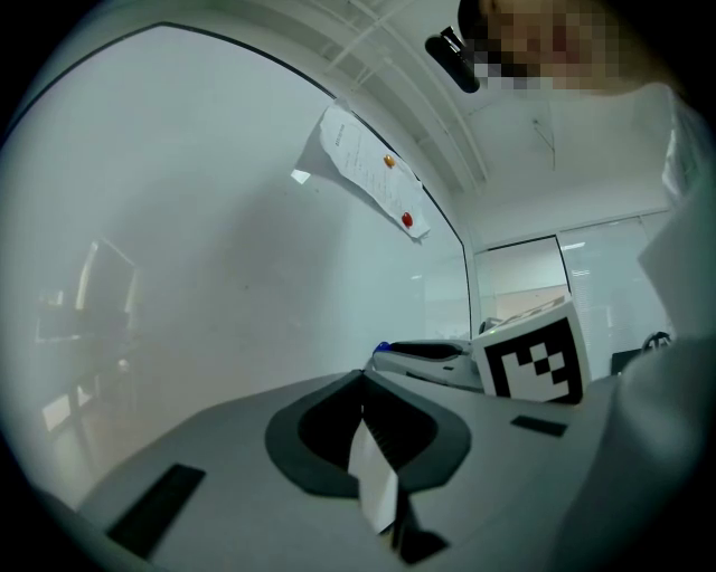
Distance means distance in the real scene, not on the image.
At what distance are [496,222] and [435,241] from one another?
2.53 meters

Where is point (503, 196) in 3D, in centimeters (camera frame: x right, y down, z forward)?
(219.6, -137.1, 190.1)

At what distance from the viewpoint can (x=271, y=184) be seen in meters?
0.14

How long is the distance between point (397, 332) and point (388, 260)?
110 millimetres

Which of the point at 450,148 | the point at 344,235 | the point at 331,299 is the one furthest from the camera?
the point at 450,148

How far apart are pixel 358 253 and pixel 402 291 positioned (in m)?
0.11

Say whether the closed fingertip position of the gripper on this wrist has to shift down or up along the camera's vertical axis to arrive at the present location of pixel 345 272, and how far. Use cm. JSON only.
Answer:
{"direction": "up", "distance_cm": 7.0}

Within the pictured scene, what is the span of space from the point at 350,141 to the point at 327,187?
0.444 feet

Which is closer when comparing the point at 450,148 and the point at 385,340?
the point at 385,340

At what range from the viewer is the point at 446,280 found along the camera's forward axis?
1.501 feet

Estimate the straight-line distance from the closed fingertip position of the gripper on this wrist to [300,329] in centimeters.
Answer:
7.0

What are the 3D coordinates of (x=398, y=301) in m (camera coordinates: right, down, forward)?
(0.063, 0.023, 0.259)

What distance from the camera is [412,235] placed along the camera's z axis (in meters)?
0.33

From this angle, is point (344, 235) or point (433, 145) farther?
point (433, 145)

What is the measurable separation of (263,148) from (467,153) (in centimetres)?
294.9

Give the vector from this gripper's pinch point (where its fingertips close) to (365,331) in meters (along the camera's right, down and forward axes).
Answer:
(0.000, 0.001, 0.089)

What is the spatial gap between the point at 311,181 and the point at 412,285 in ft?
0.76

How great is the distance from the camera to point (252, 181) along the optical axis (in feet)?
0.41

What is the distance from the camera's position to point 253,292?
12.0 centimetres

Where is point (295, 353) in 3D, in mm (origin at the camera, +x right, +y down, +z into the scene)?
(-55, 59, 136)

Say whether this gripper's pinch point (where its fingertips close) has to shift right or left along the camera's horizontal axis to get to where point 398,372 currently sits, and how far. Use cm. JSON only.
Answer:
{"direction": "right", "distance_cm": 3.1}

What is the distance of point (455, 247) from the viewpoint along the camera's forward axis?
2.020 ft

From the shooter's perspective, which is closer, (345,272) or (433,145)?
(345,272)

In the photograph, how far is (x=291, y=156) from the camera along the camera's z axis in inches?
6.17

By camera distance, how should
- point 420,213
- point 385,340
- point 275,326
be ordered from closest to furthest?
point 275,326, point 385,340, point 420,213

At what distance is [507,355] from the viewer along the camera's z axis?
7.3cm

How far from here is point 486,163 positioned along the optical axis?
6.224 feet
